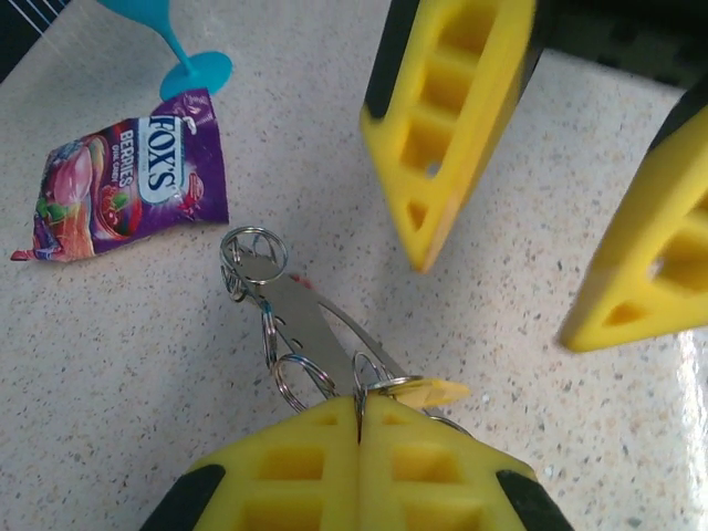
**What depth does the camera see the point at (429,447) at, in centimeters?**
About 7.0 centimeters.

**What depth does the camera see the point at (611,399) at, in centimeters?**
About 20.3 centimeters.

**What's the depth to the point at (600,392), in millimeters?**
About 206 millimeters.

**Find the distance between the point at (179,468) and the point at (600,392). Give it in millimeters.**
About 224 millimeters.

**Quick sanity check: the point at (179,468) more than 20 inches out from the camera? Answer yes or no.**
No.

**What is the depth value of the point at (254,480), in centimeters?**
About 6.1 centimeters.

